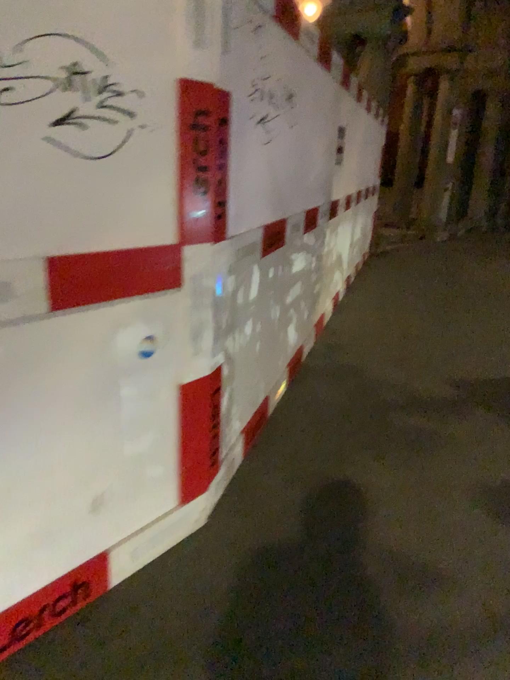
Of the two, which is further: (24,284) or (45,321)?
(45,321)

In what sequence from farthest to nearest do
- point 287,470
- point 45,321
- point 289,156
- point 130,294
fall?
point 289,156 → point 287,470 → point 130,294 → point 45,321

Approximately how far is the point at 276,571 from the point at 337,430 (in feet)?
4.06

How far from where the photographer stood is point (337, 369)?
162 inches

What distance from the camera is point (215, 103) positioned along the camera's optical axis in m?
1.86

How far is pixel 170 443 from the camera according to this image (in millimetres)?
2053

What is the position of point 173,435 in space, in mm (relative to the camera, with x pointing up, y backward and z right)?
(-377, -2055, -297)

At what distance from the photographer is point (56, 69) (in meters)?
1.40

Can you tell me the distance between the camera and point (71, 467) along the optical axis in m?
1.72

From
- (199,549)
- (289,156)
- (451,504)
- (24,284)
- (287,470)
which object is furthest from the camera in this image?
(289,156)

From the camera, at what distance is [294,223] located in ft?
10.8

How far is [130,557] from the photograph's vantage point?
6.49 ft

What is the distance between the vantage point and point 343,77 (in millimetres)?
4547

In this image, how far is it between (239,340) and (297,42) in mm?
1565

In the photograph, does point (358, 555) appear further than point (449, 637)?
Yes

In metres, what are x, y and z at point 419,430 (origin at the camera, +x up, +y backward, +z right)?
(-0.56, -3.23, 0.95)

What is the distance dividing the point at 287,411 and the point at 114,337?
5.95 ft

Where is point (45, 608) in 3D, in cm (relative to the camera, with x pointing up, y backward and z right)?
(-84, -172, -64)

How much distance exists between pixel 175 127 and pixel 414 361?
309 centimetres

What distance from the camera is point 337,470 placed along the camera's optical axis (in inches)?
108

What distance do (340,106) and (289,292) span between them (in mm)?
1970

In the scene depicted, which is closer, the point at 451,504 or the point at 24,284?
the point at 24,284

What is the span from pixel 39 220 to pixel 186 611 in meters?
1.31
